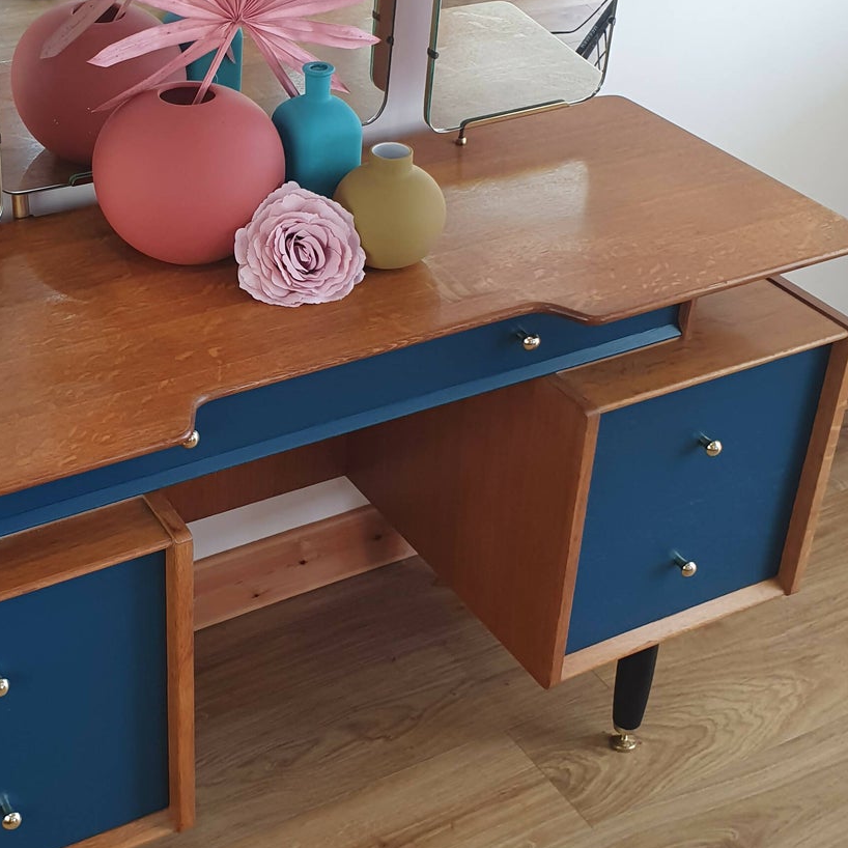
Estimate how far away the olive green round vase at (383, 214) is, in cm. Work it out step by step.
Edge pixels: (368, 153), (420, 262)
True span: about 11.5 cm
Span in pixels = sqrt((420 - 368)^2 + (262 - 153)^2) = 121 px
Focal length: about 1490 px
Distance from the camera = focal length * true span / span in pixels = 1490 * 11.5 / 121 = 141.6 cm
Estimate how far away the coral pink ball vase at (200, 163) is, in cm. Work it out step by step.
Edge pixels: (91, 173), (284, 173)
True span: about 18.0 cm
Span in pixels = 284 - 91 = 193 px
Distance from the camera = focal length * true span / span in pixels = 1490 * 18.0 / 193 = 139.0 cm
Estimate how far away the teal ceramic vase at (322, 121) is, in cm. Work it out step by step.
Edge pixels: (303, 66), (334, 194)
True span: about 12.9 cm
Span in pixels = sqrt((334 - 303)^2 + (194 - 66)^2) = 132 px
Distance from the camera = focal length * true span / span in pixels = 1490 * 12.9 / 132 = 145.6 cm
